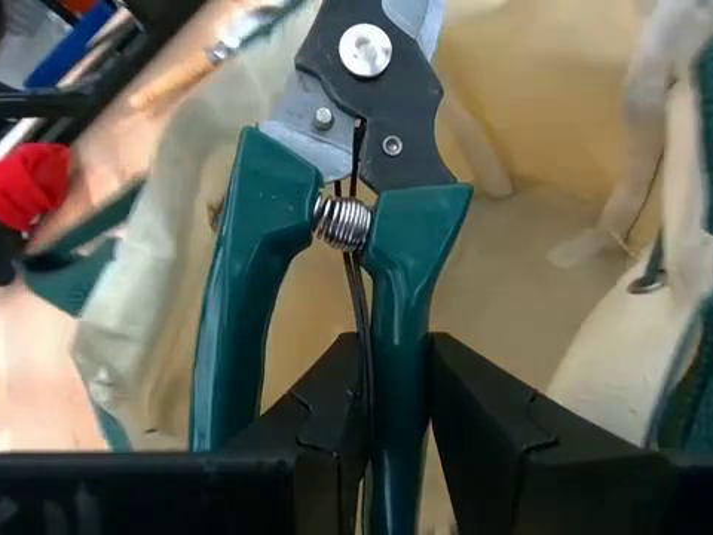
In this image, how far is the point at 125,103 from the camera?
1.679ft

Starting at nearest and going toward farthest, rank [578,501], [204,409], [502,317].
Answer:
[578,501], [204,409], [502,317]

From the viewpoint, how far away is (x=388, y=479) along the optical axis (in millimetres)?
92

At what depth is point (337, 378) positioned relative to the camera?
80mm

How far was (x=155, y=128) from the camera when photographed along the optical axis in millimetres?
458

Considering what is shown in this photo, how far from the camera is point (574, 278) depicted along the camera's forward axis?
0.217m

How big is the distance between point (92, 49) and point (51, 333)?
1.275 feet

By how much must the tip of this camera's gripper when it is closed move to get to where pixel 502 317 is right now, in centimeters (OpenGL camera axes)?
(6.0, -0.4, -11.6)

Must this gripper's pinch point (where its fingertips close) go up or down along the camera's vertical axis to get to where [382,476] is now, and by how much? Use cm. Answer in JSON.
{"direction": "down", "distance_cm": 2.1}

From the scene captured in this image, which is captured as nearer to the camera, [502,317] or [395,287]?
[395,287]

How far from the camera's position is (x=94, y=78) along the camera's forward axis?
1.713 feet

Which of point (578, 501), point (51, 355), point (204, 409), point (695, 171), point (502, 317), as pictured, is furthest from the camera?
point (51, 355)

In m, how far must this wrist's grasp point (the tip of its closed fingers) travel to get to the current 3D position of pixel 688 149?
0.088

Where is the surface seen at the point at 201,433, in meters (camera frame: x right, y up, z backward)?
(-0.030, -0.032, -0.091)

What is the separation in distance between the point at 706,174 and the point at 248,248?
0.361ft

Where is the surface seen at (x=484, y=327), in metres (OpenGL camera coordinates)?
(0.060, -0.028, -0.228)

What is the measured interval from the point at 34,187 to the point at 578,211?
488 millimetres

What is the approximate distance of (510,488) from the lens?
0.062 m

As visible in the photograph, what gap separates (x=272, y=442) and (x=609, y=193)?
211 mm

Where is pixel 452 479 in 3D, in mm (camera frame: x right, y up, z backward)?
(17, -37, -85)

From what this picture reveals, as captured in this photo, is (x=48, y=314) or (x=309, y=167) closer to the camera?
(x=309, y=167)

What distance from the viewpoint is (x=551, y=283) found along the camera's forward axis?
221 millimetres

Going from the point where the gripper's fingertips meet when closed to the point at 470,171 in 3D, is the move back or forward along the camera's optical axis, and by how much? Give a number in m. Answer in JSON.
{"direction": "forward", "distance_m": 0.137}

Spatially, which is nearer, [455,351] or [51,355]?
[455,351]

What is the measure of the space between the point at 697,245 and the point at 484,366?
0.226ft

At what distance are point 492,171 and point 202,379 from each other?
7.70 inches

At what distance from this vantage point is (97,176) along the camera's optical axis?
1.571ft
